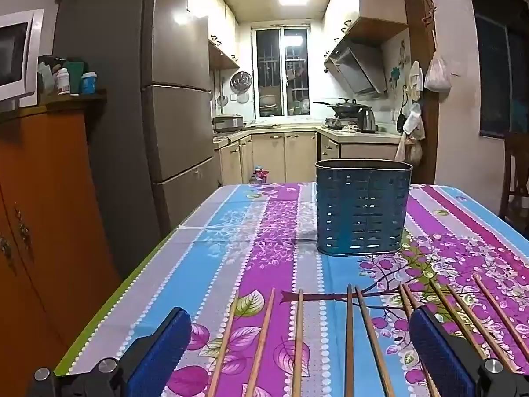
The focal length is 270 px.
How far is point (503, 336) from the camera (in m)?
0.235
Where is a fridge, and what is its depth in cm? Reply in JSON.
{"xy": [168, 164], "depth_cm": 87.5}
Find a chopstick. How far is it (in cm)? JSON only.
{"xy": [268, 311], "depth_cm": 31.2}
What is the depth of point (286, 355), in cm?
25.4
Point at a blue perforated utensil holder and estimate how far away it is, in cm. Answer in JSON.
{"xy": [361, 196], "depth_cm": 39.1}
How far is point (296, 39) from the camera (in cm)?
301.0
